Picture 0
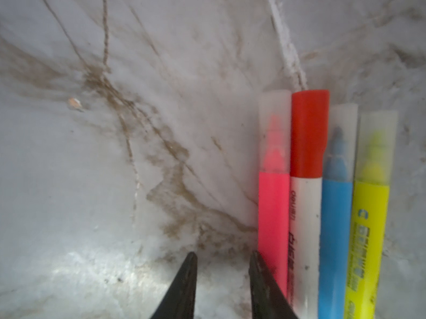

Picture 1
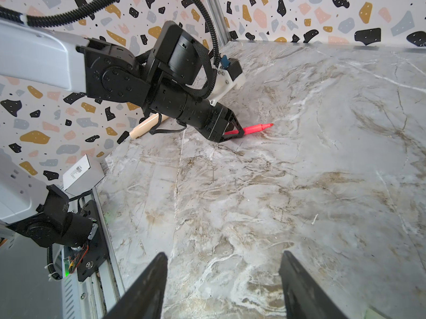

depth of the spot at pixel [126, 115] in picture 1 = 701 mm.
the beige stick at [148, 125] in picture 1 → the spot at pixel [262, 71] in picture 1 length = 392 mm.
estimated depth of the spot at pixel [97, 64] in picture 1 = 234 mm.
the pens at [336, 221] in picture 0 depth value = 89 mm.
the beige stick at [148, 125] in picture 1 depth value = 604 mm.
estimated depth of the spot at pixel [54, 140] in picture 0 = 88 mm.
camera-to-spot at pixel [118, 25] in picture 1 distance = 586 mm.
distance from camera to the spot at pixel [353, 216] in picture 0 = 96 mm.
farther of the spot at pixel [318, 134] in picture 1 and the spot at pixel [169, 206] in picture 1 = The spot at pixel [169, 206] in picture 1.
